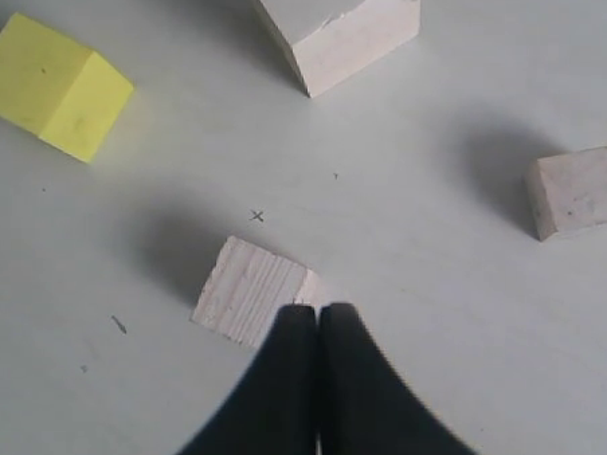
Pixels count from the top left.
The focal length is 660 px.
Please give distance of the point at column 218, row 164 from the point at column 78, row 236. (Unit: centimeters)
10.0cm

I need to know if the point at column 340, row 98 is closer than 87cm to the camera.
Yes

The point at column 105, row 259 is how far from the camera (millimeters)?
About 422mm from the camera.

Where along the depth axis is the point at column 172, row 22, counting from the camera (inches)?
Somewhere near 17.5in.

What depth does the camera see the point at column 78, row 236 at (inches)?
It's 16.8in away.

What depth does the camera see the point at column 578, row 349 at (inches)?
Roughly 14.6in from the viewpoint.

